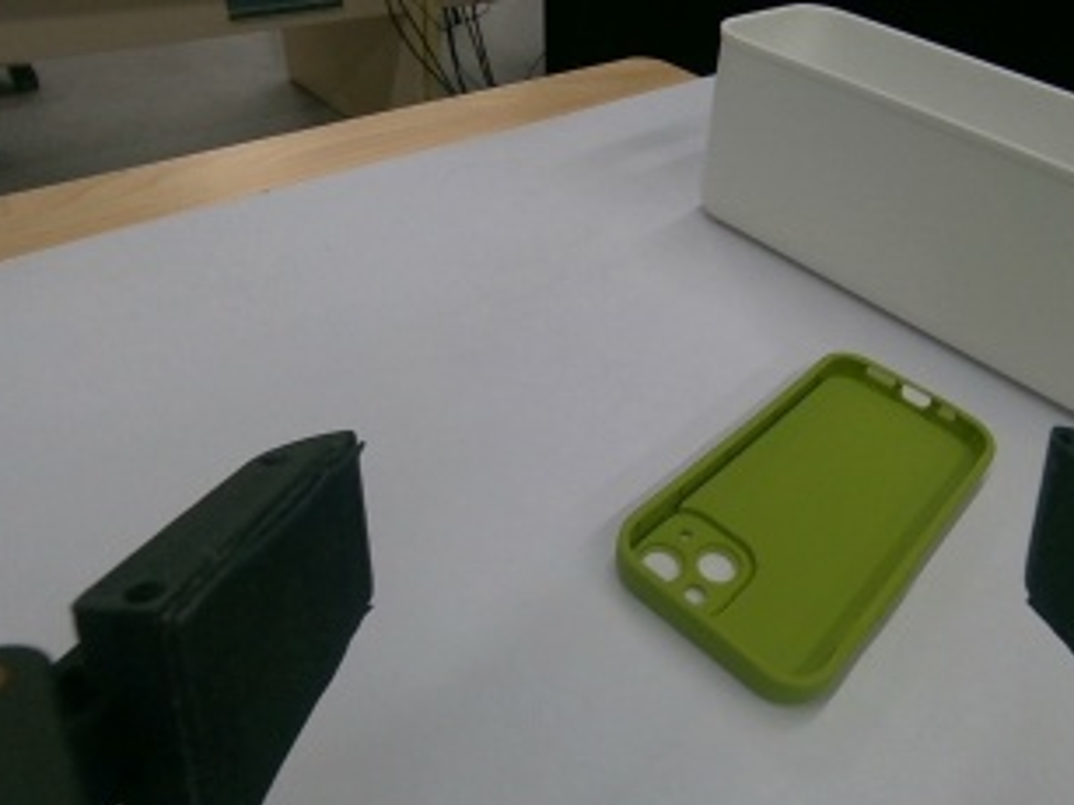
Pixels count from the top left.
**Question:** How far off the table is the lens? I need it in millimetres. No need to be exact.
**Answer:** roughly 195 mm

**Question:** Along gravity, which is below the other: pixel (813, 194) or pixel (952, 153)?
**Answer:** pixel (813, 194)

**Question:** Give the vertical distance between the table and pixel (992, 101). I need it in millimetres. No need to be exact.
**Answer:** roughly 81 mm

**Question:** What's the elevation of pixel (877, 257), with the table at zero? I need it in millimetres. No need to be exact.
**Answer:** roughly 27 mm

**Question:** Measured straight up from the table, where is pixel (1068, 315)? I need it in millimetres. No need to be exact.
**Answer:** roughly 42 mm

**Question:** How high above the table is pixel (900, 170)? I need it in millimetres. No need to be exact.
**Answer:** roughly 68 mm

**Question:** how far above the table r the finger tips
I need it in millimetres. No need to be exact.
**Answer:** roughly 114 mm

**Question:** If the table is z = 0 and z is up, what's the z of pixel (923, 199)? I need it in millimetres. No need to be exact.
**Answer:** roughly 61 mm

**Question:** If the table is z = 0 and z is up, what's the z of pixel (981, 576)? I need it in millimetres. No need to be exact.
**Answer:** roughly 0 mm

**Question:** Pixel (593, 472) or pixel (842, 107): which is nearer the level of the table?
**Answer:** pixel (593, 472)

